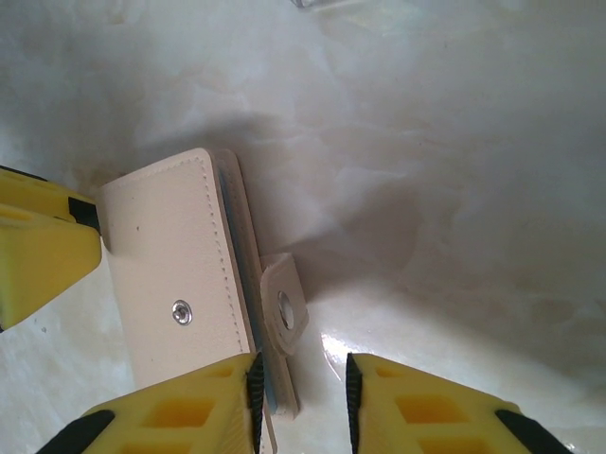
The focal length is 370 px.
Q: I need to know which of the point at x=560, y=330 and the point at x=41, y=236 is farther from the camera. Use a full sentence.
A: Looking at the point at x=560, y=330 and the point at x=41, y=236, the one further back is the point at x=41, y=236.
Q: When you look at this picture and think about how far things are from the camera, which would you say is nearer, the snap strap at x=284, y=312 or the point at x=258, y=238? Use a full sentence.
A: Comparing the snap strap at x=284, y=312 and the point at x=258, y=238, the smaller distance from the camera belongs to the snap strap at x=284, y=312.
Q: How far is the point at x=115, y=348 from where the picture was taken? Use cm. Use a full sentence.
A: The picture puts the point at x=115, y=348 at a depth of 18.8 cm.
